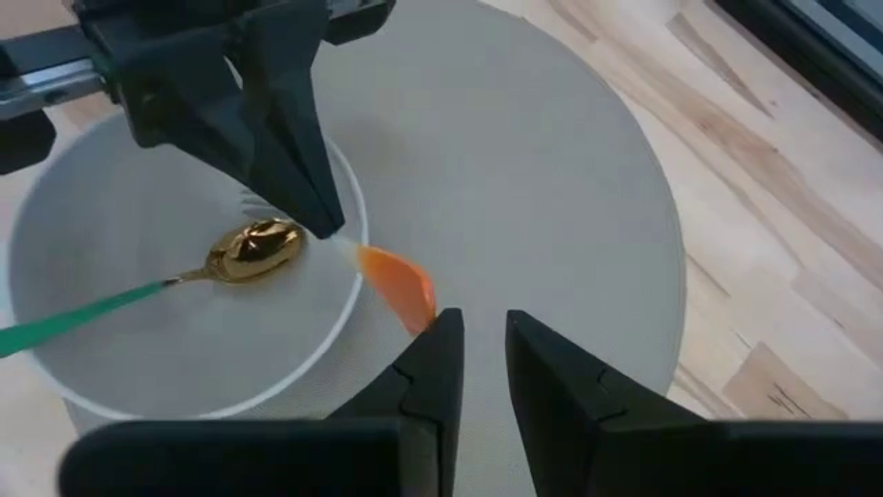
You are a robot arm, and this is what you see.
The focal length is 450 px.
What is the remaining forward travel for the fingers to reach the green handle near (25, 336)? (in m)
~0.060 m

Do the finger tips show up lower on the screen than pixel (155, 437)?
No

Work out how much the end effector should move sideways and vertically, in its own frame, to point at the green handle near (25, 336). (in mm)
Left 180 mm, then down 40 mm

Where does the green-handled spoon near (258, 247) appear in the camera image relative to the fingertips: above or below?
Above

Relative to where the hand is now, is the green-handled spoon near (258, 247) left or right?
Left

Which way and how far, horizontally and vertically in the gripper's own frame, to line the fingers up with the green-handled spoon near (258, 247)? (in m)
Left 0.111 m, then down 0.028 m

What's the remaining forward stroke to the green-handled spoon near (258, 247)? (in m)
~0.131 m

